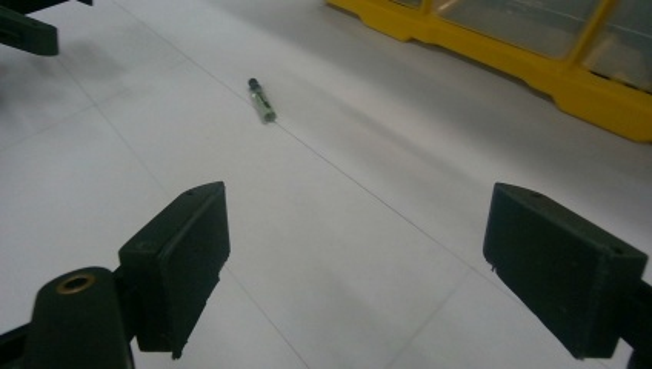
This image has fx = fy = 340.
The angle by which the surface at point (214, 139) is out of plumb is 90°.
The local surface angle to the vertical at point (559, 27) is 9°.
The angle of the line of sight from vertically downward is 37°.
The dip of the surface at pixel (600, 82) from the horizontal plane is 8°.
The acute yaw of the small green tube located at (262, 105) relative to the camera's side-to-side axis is 65°.
